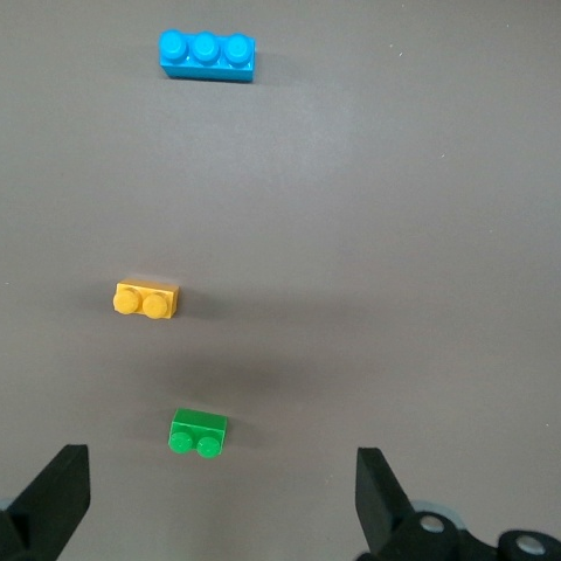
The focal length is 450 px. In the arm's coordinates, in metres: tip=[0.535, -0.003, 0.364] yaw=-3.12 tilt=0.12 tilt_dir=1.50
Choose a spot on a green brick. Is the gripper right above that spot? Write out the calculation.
Green brick: pixel (199, 431)
Spot straight below the gripper: (248, 273)
Gap right in the picture ≈ -0.061 m
Gap up in the picture ≈ -0.178 m
Picture right, in the arm's axes = (cos(yaw), sin(yaw)) = (cos(-3.12), sin(-3.12)) = (-1.000, -0.022)
Picture up, in the arm's axes = (-sin(yaw), cos(yaw)) = (0.022, -1.000)
Move = gap right × picture right + gap up × picture up = -0.061 × (-1.000, -0.022) + (-0.178) × (0.022, -1.000) = (0.057, 0.179) m
Goal = tip + move = (0.535, -0.003) + (0.057, 0.179) = (0.592, 0.176) m
Length of the move = √(0.057² + 0.179²) = 0.188 m
Lined up (within 0.02 m)? 0.188 ≥ 0.02, so no
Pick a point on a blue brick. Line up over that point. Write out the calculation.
Blue brick: pixel (201, 55)
Spot straight below the gripper: (248, 273)
Gap right in the picture ≈ -0.039 m
Gap up in the picture ≈ 0.225 m
Picture right, in the arm's axes = (cos(yaw), sin(yaw)) = (cos(-3.12), sin(-3.12)) = (-1.000, -0.022)
Picture up, in the arm's axes = (-sin(yaw), cos(yaw)) = (0.022, -1.000)
Move = gap right × picture right + gap up × picture up = -0.039 × (-1.000, -0.022) + 0.225 × (0.022, -1.000) = (0.044, -0.224) m
Goal = tip + move = (0.535, -0.003) + (0.044, -0.224) = (0.579, -0.227) m
Length of the move = √(0.044² + (-0.224)²) = 0.228 m
Lined up already (within 0.02 m)? 0.228 ≥ 0.02, so no
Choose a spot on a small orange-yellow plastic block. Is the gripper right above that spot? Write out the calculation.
Small orange-yellow plastic block: pixel (150, 298)
Spot straight below the gripper: (248, 273)
Gap right in the picture ≈ -0.103 m
Gap up in the picture ≈ -0.016 m
Picture right, in the arm's axes = (cos(yaw), sin(yaw)) = (cos(-3.12), sin(-3.12)) = (-1.000, -0.022)
Picture up, in the arm's axes = (-sin(yaw), cos(yaw)) = (0.022, -1.000)
Move = gap right × picture right + gap up × picture up = -0.103 × (-1.000, -0.022) + (-0.016) × (0.022, -1.000) = (0.103, 0.018) m
Goal = tip + move = (0.535, -0.003) + (0.103, 0.018) = (0.638, 0.015) m
Length of the move = √(0.103² + 0.018²) = 0.105 m
Lined up (within 0.02 m)? 0.105 ≥ 0.02, so no
